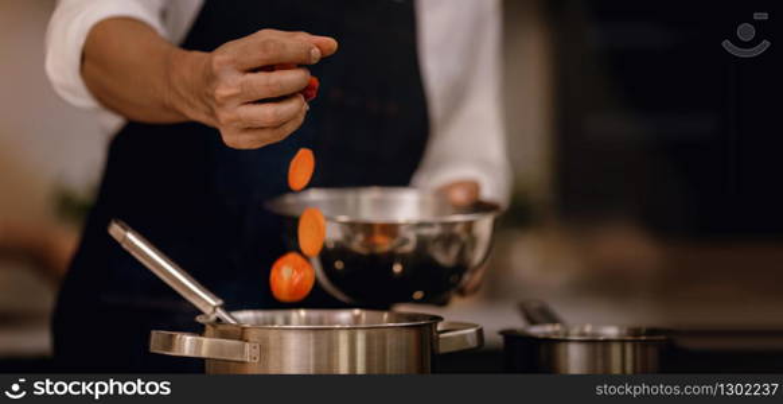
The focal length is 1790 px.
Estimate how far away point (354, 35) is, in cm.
201.6
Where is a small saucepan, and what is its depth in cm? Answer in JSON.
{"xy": [580, 346], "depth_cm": 159.3}
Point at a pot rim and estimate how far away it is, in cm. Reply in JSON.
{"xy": [240, 325], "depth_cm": 146.1}
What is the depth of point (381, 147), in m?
2.067
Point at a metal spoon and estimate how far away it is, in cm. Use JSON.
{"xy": [170, 272], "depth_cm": 154.3}
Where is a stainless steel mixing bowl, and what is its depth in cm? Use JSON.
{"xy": [392, 241], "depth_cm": 174.4}
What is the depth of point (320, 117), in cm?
195.2
